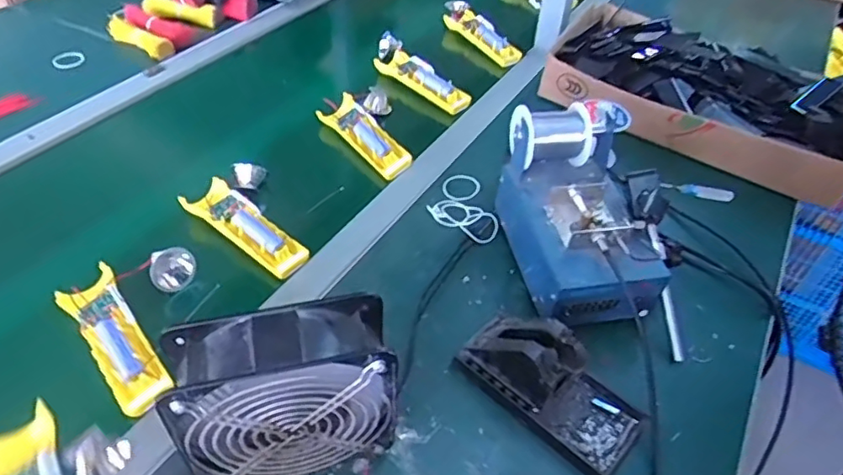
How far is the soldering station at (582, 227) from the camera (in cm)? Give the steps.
Edge pixels: (522, 104), (579, 325)
True span ~ 23.1 cm
Span in the image = sqrt((579 - 522)**2 + (325 - 104)**2) = 228 px
Focal length ~ 580 px
Depth = focal length * true span / span in the image = 580 * 23.1 / 228 = 58.8 cm
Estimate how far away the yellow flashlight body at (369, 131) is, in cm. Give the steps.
Edge pixels: (318, 110), (390, 181)
True span ~ 13.0 cm
Span in the image = sqrt((390 - 318)**2 + (181 - 110)**2) = 101 px
Depth = focal length * true span / span in the image = 580 * 13.0 / 101 = 74.7 cm
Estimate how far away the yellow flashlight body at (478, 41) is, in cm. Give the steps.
Edge pixels: (445, 14), (515, 64)
True span ~ 14.1 cm
Span in the image = sqrt((515 - 445)**2 + (64 - 14)**2) = 86 px
Depth = focal length * true span / span in the image = 580 * 14.1 / 86 = 95.1 cm
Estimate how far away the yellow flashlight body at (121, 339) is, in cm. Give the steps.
Edge pixels: (58, 290), (135, 417)
True span ~ 13.2 cm
Span in the image = sqrt((135 - 58)**2 + (417 - 290)**2) = 149 px
Depth = focal length * true span / span in the image = 580 * 13.2 / 149 = 51.4 cm
